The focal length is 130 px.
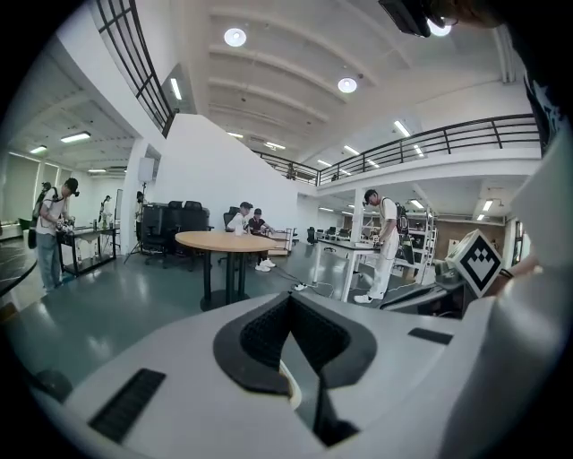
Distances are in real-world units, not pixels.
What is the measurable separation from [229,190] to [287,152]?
606.8 cm

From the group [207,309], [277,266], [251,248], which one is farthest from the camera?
[277,266]

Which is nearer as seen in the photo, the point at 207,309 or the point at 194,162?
the point at 207,309

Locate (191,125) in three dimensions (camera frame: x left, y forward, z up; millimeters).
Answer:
(2510, 2590, 2717)

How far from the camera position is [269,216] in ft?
11.883

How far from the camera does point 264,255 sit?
7.464 ft

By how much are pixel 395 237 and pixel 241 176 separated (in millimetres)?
3451

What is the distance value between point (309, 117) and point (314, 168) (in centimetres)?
251.8

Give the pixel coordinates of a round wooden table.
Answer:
(227, 239)

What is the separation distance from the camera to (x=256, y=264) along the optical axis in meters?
2.699

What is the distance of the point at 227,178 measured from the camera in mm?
3104

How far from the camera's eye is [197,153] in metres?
2.754

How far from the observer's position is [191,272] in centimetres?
180.7

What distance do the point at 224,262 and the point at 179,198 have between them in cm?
190.3

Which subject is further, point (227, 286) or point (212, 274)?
point (212, 274)

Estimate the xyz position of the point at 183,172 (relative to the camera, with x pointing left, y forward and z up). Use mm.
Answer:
(2484, 2676, 1350)

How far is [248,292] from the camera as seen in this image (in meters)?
1.597

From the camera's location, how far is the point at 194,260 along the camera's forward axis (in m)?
2.306
